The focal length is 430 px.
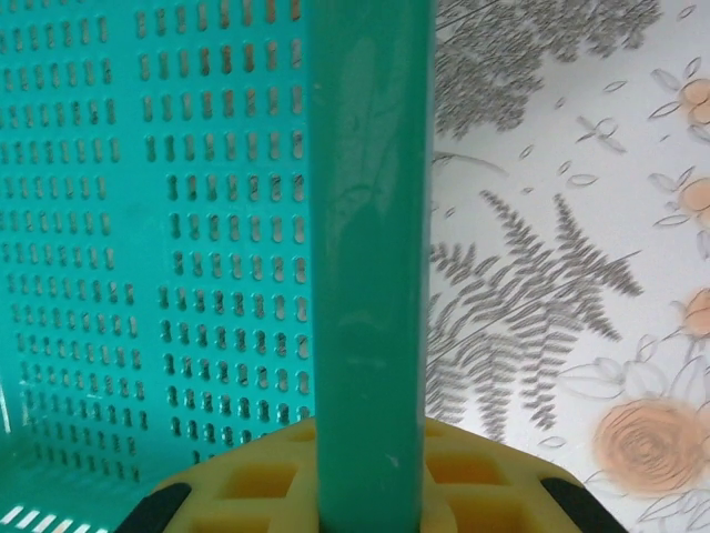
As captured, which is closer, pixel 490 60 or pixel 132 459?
pixel 490 60

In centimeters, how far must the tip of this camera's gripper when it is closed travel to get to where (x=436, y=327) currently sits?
9.4

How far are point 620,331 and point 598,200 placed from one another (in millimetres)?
52

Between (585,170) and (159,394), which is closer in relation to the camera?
(585,170)

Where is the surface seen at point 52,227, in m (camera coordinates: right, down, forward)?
(-0.136, -0.017, 0.190)

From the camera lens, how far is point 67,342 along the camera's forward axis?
20.0 centimetres

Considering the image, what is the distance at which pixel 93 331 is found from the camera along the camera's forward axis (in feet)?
0.639

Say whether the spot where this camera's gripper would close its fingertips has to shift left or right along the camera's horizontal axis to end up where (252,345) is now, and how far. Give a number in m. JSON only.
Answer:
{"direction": "left", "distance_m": 0.044}

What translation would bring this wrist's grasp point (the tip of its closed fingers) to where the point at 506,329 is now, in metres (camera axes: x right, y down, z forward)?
(0.059, -0.010, 0.083)

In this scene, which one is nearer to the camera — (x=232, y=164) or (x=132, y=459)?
(x=232, y=164)

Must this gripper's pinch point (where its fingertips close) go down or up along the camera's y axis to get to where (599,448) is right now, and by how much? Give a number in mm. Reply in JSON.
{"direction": "down", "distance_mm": 38}

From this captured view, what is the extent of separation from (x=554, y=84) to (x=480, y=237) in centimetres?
6.4

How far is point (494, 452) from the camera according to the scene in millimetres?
71

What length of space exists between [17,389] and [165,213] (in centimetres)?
13.0

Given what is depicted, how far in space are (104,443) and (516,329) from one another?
198mm

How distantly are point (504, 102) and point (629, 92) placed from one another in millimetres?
45

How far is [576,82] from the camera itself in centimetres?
16.2

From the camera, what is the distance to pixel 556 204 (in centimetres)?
16.8

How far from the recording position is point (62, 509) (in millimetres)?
193

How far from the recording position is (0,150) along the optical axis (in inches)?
7.46

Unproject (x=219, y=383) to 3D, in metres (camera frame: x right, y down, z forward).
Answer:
(-0.058, 0.049, 0.181)

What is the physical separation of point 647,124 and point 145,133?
0.628 feet

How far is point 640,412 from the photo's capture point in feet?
0.554

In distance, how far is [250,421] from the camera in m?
0.179

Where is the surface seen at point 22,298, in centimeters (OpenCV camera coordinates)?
(-15.9, 1.5, 20.3)
